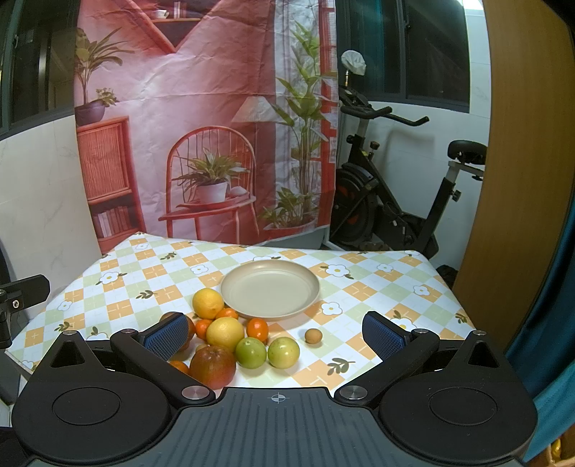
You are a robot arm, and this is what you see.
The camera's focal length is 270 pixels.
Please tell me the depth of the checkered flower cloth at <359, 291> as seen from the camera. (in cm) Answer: 54.4 cm
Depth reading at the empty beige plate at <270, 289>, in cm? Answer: 54.9 cm
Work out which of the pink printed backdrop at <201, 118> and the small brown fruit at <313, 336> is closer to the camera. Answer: the small brown fruit
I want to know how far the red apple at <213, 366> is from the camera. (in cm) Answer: 31.9 cm
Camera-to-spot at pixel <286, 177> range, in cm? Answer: 130.3 cm
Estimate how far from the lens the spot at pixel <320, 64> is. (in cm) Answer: 110.9 cm
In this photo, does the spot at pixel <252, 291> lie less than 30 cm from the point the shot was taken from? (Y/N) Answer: N
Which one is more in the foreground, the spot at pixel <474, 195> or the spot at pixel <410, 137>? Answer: the spot at pixel <474, 195>
